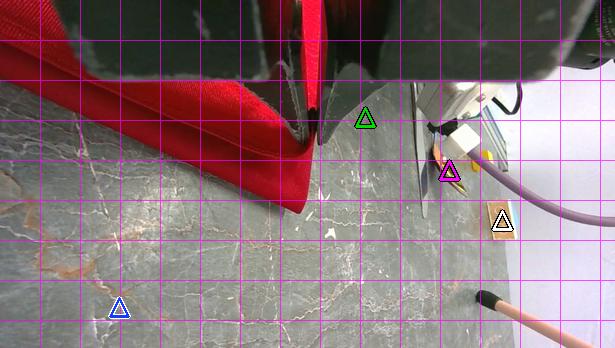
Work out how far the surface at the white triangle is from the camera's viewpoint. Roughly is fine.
Approx. 51 cm.
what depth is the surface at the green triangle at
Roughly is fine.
Approx. 26 cm.
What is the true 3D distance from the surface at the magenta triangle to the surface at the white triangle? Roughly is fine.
Approx. 23 cm.
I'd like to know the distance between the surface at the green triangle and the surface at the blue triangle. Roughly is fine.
Approx. 21 cm.
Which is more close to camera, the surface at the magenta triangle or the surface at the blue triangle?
The surface at the blue triangle.
